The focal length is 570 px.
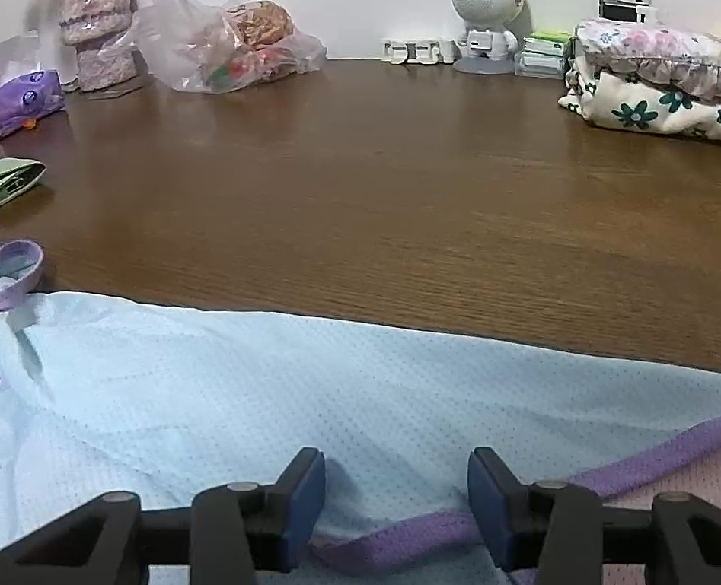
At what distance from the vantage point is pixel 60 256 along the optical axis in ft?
1.114

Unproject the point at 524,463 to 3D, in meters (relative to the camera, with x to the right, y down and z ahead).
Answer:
(0.051, 0.053, 0.167)

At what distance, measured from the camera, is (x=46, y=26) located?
1009mm

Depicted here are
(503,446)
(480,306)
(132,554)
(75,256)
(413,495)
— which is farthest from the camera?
(75,256)

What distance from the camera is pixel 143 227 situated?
35.8 centimetres

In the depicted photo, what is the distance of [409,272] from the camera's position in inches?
10.77

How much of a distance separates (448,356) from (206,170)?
0.957ft

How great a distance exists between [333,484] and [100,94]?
2.851 ft

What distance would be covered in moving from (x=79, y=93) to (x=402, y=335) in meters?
0.920

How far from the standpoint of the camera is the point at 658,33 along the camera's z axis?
35.9 cm

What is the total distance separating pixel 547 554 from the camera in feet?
0.228

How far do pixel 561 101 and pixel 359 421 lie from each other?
423 millimetres

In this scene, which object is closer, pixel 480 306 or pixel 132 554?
pixel 132 554

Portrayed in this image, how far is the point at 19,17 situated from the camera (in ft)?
3.419

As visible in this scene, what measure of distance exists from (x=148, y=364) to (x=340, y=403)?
81mm

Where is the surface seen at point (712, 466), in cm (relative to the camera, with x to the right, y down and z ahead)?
(11.6, 5.6, 15.6)

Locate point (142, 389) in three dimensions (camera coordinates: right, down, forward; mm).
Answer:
(-80, 34, 197)

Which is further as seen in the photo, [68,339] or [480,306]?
[480,306]

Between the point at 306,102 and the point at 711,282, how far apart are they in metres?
0.438

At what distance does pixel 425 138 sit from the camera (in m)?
0.435

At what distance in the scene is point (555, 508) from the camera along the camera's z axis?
8.5 centimetres

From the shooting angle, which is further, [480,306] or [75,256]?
[75,256]

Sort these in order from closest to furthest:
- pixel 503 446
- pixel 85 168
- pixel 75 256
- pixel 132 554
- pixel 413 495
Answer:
pixel 132 554, pixel 413 495, pixel 503 446, pixel 75 256, pixel 85 168
